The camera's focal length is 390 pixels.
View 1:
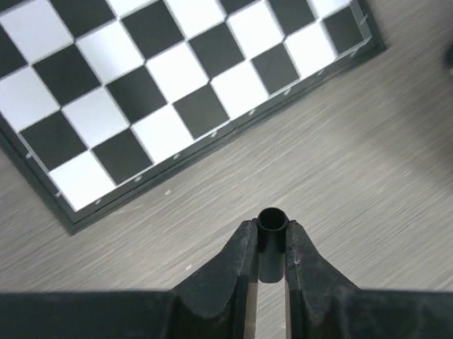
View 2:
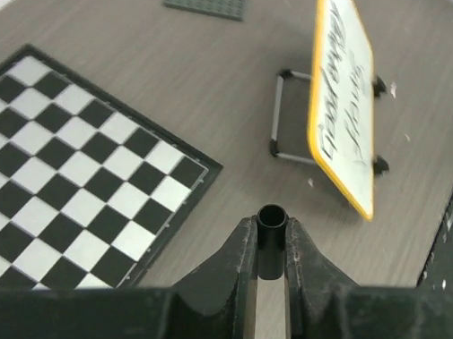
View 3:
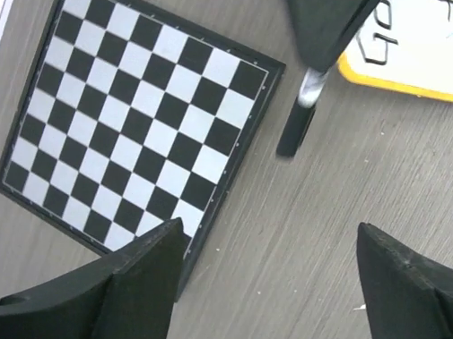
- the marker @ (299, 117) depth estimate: 19.9 centimetres
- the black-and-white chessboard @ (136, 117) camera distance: 49.5 centimetres
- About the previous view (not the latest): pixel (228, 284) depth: 8.4 centimetres
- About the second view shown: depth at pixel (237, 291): 8.6 centimetres
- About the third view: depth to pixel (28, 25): 57.1 centimetres
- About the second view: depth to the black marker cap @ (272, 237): 13.5 centimetres
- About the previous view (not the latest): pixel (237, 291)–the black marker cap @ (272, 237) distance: 5.1 centimetres
